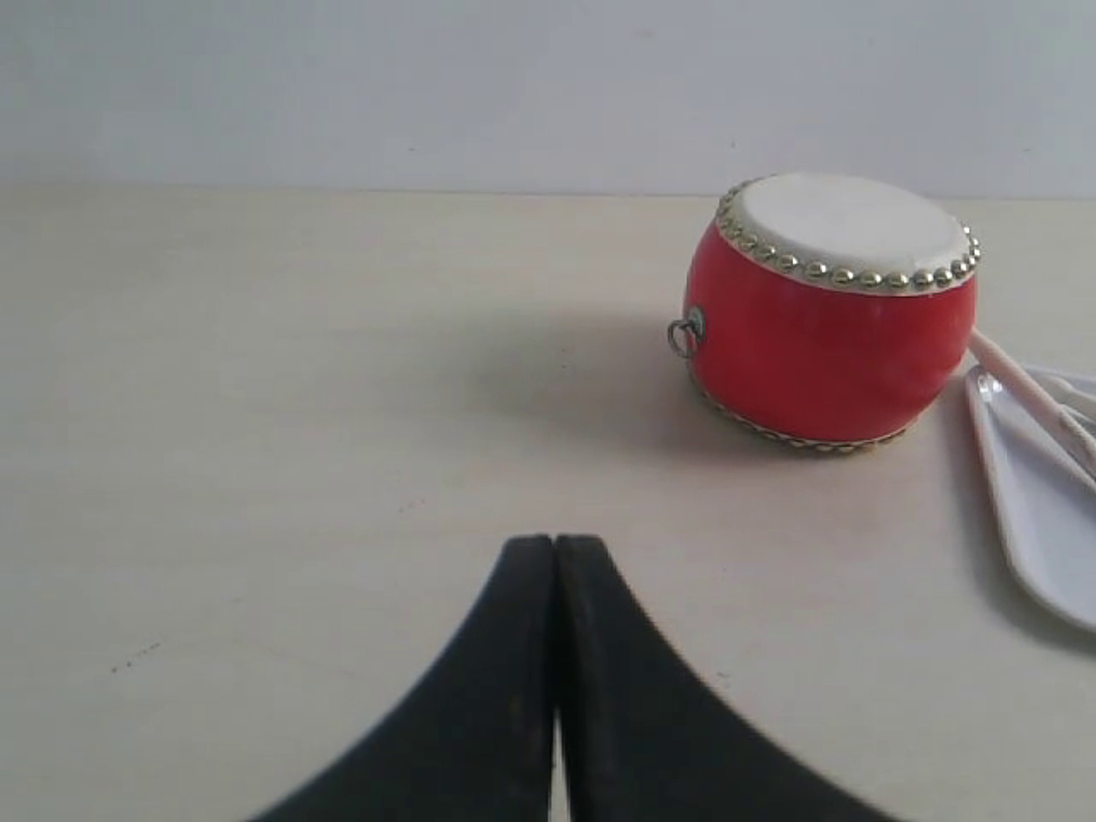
Operator: Tell me the width of the drum near (829,317) in the real world.
Options: 5.3 in | 8.3 in
Robot: 5.3 in
Operator: What is the distance between the camera and the tray near (1045,514)?
Options: 24.4 in | 15.6 in | 9.9 in | 38.4 in
Robot: 15.6 in
